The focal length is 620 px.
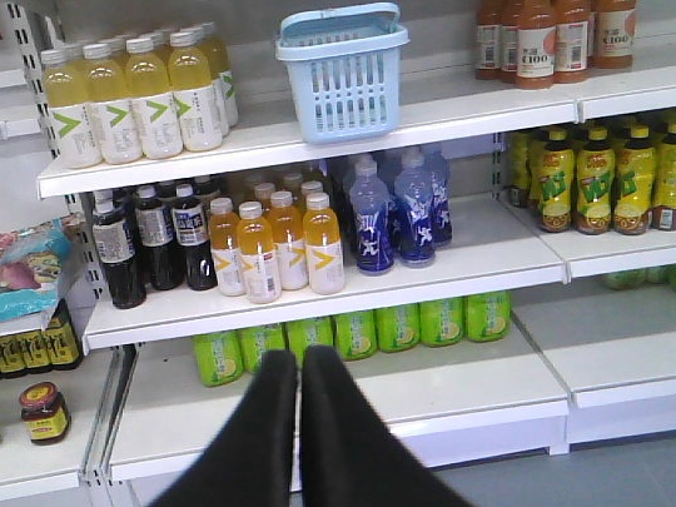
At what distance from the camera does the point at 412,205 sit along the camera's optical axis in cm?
115.4

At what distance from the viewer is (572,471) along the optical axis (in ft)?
4.153

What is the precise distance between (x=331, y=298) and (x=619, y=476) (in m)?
0.661

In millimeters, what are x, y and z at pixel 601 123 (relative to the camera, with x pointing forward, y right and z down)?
(1208, 499, -248)

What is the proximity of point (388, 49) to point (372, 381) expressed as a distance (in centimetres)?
70.2

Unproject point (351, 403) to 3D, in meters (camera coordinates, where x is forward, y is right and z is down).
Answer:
(0.096, 0.002, 0.023)

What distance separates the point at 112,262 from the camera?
1.118 metres

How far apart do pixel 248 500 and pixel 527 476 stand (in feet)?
4.328

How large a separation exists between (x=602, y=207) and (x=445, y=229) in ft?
0.972

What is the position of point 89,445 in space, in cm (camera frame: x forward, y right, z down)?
(121.2, -49.3, 38.0)

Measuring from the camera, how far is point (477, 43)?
4.061ft

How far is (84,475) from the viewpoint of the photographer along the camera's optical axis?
1172 mm

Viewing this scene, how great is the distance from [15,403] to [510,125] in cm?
118.0

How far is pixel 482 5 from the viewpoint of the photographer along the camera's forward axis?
1.210 m

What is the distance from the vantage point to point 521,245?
124.8 centimetres

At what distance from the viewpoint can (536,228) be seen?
1.308m

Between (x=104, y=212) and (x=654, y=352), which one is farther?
(x=654, y=352)

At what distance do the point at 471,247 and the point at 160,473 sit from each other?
0.753m

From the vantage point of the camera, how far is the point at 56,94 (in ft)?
3.039
